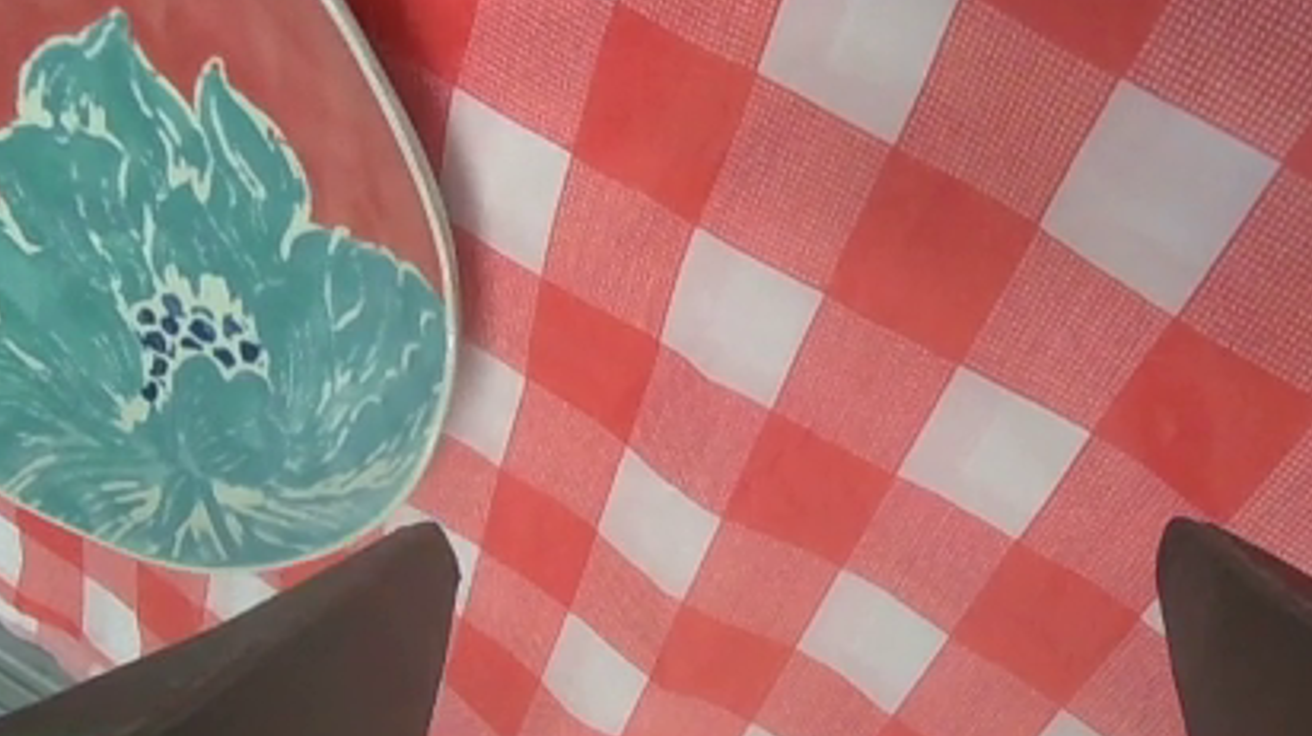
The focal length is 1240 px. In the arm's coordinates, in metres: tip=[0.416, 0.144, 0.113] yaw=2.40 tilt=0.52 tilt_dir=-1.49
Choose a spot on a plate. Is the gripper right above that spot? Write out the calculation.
Plate: pixel (119, 234)
Spot straight below the gripper: (1001, 271)
Error right in the image ≈ -0.213 m
Error up in the image ≈ -0.023 m, after correcting for the viewing angle (in raw pixels, the point is above the landing spot)
Image right, in the arm's axes = (cos(yaw), sin(yaw)) = (cos(2.40), sin(2.40)) = (-0.737, 0.675)
Image up, in the arm's axes = (-sin(yaw), cos(yaw)) = (-0.675, -0.737)
Move = error right · image right + error up · image up = -0.213 · (-0.737, 0.675) + (-0.023) · (-0.675, -0.737) = (0.173, -0.127) m
Target = tip + move = (0.416, 0.144) + (0.173, -0.127) = (0.589, 0.017) m
Distance to move = √(0.173² + (-0.127)²) = 0.215 m
Lined up (within 0.02 m)? 0.215 ≥ 0.02, so no
